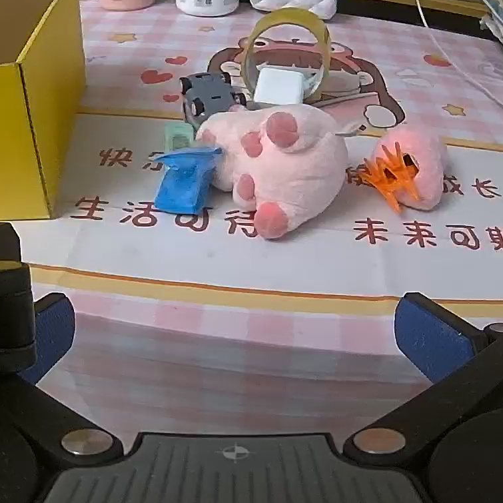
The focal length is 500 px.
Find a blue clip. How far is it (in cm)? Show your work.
Location: (184, 180)
Edges: (187, 215), (188, 148)
Size in pixels = √((188 − 187)² + (215 − 148)²) = 67 px
True size ≈ 4.6 cm
Depth = focal length × true size ÷ size in pixels = 500 × 4.6 ÷ 67 = 34.3 cm
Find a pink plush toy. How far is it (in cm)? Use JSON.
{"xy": [284, 170], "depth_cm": 31.1}
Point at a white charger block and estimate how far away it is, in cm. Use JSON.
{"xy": [278, 88], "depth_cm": 44.1}
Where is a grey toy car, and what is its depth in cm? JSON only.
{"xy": [207, 96], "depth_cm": 39.8}
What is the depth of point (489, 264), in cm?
31.6
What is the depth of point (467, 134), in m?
0.457
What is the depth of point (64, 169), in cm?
38.1
